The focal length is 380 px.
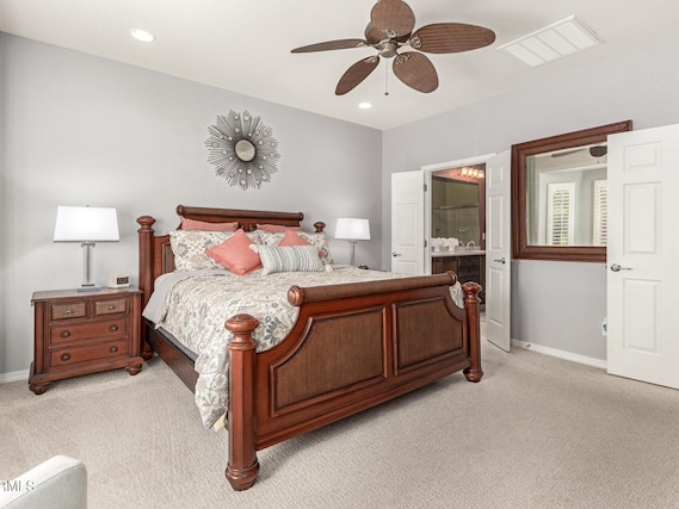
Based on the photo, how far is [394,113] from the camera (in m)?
4.77

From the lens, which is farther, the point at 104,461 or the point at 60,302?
the point at 60,302

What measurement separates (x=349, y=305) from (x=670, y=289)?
8.41ft

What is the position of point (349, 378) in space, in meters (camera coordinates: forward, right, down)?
(2.22, 0.05, 0.73)

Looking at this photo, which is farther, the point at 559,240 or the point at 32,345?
the point at 559,240

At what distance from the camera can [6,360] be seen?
2.94 metres

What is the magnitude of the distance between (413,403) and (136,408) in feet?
6.12

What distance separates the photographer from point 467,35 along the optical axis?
2.18 meters

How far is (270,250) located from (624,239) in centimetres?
295

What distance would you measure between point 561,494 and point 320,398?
1.18 metres

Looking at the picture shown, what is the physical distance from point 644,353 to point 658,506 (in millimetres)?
1814

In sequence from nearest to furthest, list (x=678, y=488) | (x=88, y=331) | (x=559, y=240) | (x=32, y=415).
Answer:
(x=678, y=488) → (x=32, y=415) → (x=88, y=331) → (x=559, y=240)

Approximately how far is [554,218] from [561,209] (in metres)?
0.11

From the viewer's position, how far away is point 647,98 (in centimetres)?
314

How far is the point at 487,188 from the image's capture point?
168 inches

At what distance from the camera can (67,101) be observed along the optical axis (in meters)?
3.14

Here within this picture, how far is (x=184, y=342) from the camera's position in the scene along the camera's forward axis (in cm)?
248

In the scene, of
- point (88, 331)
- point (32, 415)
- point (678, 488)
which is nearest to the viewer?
point (678, 488)

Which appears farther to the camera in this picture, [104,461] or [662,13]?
[662,13]

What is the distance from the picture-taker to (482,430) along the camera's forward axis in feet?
7.33

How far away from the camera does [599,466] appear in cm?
189

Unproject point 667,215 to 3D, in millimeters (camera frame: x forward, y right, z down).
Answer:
(2924, 2493, -299)

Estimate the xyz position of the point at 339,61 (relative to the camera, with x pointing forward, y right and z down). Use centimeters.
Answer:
(331, 0, -169)
